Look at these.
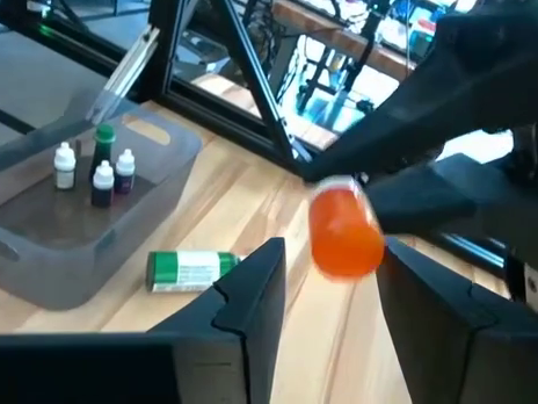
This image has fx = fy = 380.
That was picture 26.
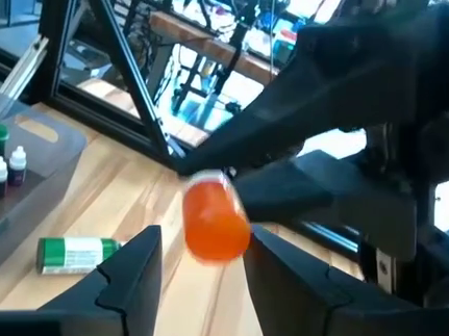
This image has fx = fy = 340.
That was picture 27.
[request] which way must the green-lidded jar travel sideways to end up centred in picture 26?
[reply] right
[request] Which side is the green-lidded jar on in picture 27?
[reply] left
